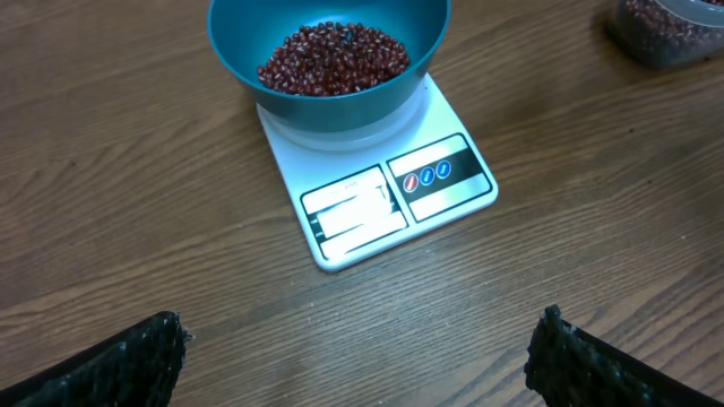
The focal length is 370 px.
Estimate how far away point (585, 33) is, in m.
0.37
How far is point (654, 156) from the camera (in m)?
0.31
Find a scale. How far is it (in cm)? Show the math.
Pixel: (388, 179)
Edges: (288, 192), (459, 120)
Span in the image = √((459 − 288)² + (192 − 120)²) = 186 px
Actual span ≈ 15.1 cm
Distance from the camera = focal length × actual span ÷ span in the image = 370 × 15.1 ÷ 186 = 30.0 cm
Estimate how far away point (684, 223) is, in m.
0.28
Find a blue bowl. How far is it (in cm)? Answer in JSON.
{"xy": [250, 23], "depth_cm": 28.8}
